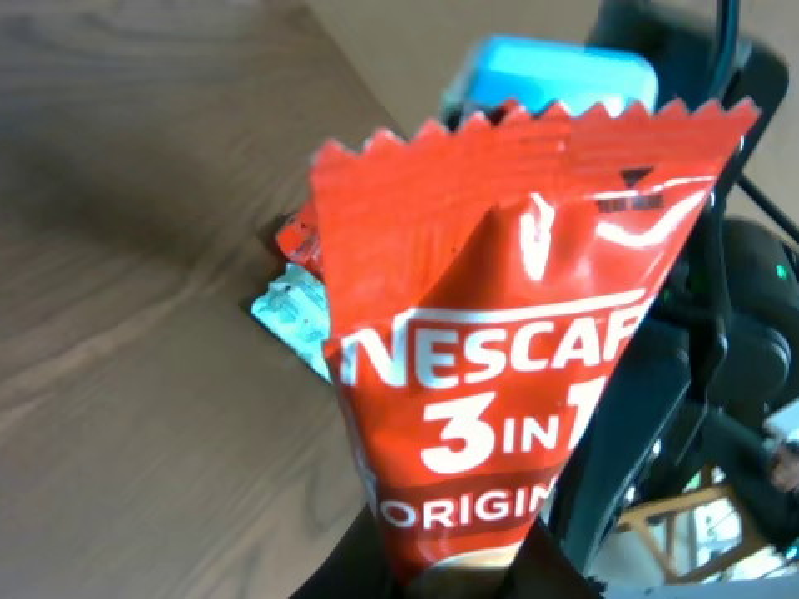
How far should you strafe to line up with the packet at 506,227?
Estimate: 0.7 centimeters right.
Need the vertical delta between the gripper's pointing axis and the packet at 506,227 in gripper coordinates.
You need 5.5 centimeters up.
